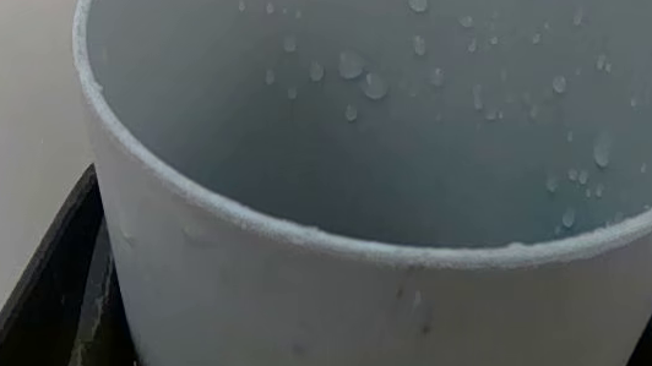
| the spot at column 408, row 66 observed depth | 5.2 inches |
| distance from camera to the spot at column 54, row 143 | 5.9 inches |
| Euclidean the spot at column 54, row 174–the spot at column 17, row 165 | 0.3 inches |
